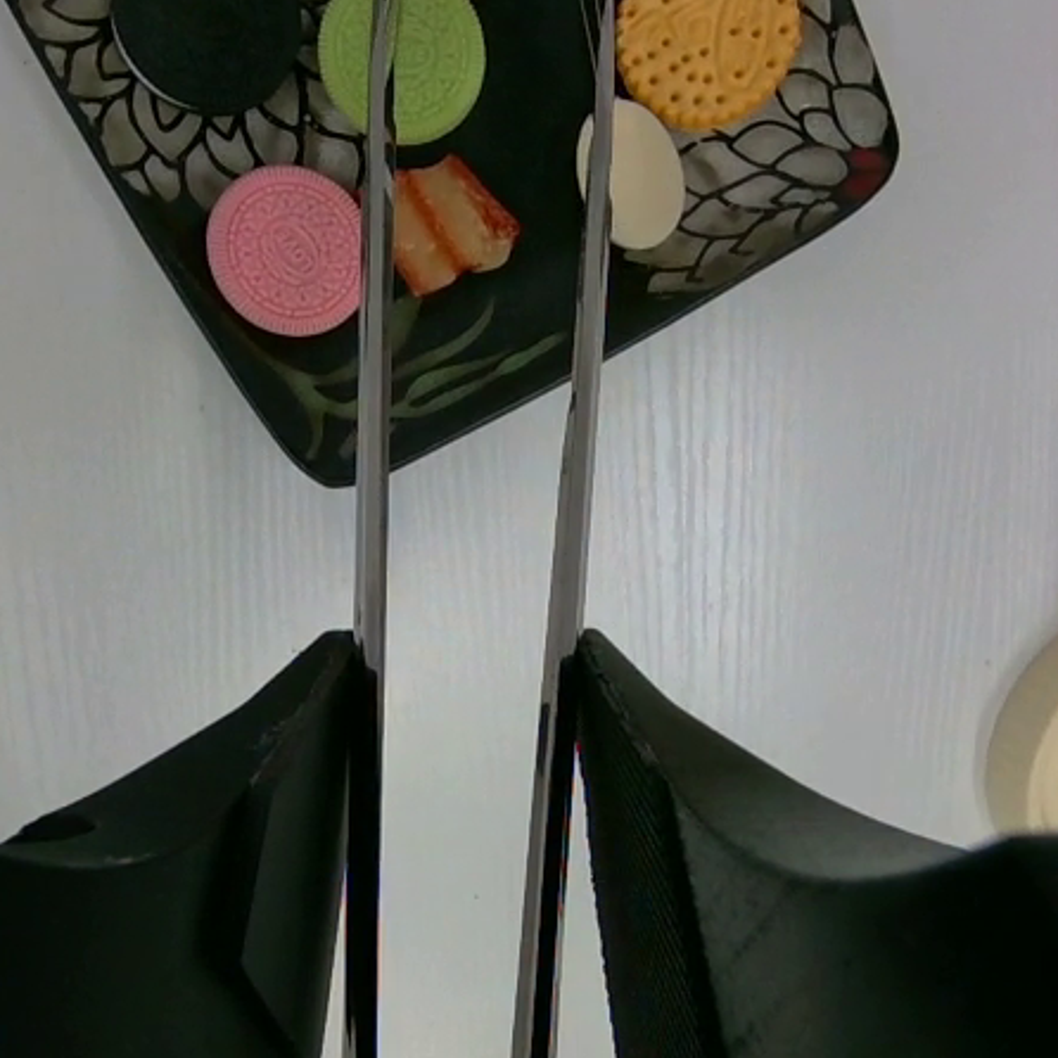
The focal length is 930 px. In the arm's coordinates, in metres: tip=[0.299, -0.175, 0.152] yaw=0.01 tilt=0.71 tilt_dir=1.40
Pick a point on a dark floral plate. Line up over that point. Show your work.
Dark floral plate: at (779, 176)
Going straight down, the gripper lands at: (401, 520)
Gap right in the image ≈ 0.105 m
Gap up in the image ≈ 0.097 m
Image right, in the arm's axes = (cos(yaw), sin(yaw)) = (cos(0.01), sin(0.01)) = (1.000, 0.010)
Image up, in the arm's axes = (-sin(yaw), cos(yaw)) = (-0.010, 1.000)
Move = gap right × image right + gap up × image up = 0.105 × (1.000, 0.010) + 0.097 × (-0.010, 1.000) = (0.104, 0.098) m
Target = tip + move = (0.299, -0.175) + (0.104, 0.098) = (0.403, -0.077) m
Distance to move = √(0.104² + 0.098²) = 0.143 m
Lined up already (within 0.02 m)? 0.143 ≥ 0.02, so no
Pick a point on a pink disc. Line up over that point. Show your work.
Pink disc: at (283, 228)
Going straight down, the gripper lands at: (401, 520)
Gap right in the image ≈ -0.031 m
Gap up in the image ≈ 0.081 m
Image right, in the arm's axes = (cos(yaw), sin(yaw)) = (cos(0.01), sin(0.01)) = (1.000, 0.010)
Image up, in the arm's axes = (-sin(yaw), cos(yaw)) = (-0.010, 1.000)
Move = gap right × image right + gap up × image up = -0.031 × (1.000, 0.010) + 0.081 × (-0.010, 1.000) = (-0.032, 0.081) m
Target = tip + move = (0.299, -0.175) + (-0.032, 0.081) = (0.267, -0.094) m
Distance to move = √((-0.032)² + 0.081²) = 0.087 m
Lined up already (within 0.02 m)? 0.087 ≥ 0.02, so no
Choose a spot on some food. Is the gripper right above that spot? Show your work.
Food: at (456, 228)
Going straight down, the gripper lands at: (401, 520)
Gap right in the image ≈ 0.015 m
Gap up in the image ≈ 0.082 m
Image right, in the arm's axes = (cos(yaw), sin(yaw)) = (cos(0.01), sin(0.01)) = (1.000, 0.010)
Image up, in the arm's axes = (-sin(yaw), cos(yaw)) = (-0.010, 1.000)
Move = gap right × image right + gap up × image up = 0.015 × (1.000, 0.010) + 0.082 × (-0.010, 1.000) = (0.014, 0.082) m
Target = tip + move = (0.299, -0.175) + (0.014, 0.082) = (0.313, -0.093) m
Distance to move = √(0.014² + 0.082²) = 0.083 m
Lined up (within 0.02 m)? 0.083 ≥ 0.02, so no
